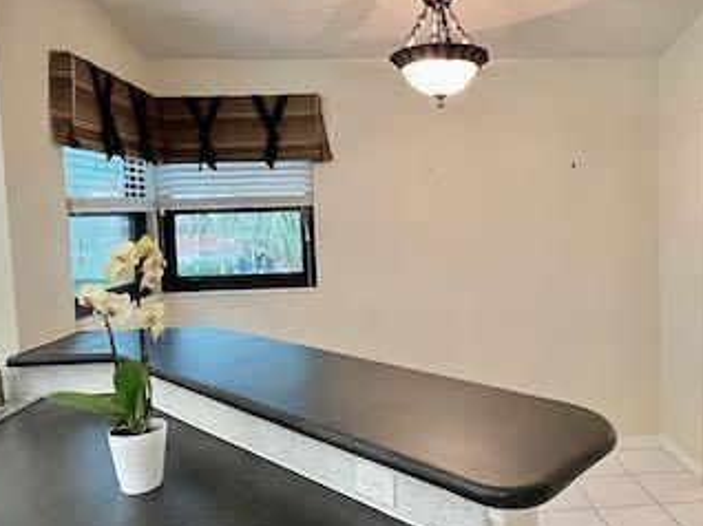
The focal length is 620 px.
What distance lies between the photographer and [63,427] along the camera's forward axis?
6.53ft

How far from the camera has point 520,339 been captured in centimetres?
392

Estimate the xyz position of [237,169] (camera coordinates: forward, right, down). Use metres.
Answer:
(3.95, -0.68, -0.59)

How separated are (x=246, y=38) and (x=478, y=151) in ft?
5.01

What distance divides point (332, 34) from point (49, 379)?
7.47 feet

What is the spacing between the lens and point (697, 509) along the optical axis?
3.03m

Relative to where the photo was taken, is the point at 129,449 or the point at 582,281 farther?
the point at 582,281

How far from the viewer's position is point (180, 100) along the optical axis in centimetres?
381

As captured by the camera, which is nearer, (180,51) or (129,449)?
(129,449)

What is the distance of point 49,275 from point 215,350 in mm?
1011

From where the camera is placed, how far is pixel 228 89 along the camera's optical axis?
3.87 m

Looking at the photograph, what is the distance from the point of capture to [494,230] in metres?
3.87

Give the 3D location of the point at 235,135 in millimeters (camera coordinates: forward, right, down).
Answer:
(3808, -667, -766)

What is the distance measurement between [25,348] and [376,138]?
2253mm

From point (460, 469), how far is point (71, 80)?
243cm

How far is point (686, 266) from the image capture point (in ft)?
11.4

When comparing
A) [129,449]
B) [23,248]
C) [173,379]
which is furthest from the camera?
[23,248]

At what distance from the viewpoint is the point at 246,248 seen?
13.2 ft

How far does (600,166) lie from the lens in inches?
149

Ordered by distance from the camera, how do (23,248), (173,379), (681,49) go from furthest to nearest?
(681,49) → (23,248) → (173,379)

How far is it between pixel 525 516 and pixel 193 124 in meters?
3.30

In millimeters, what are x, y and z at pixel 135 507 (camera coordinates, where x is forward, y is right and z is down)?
(1396, -449, 523)

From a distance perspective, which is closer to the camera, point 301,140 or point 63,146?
point 63,146
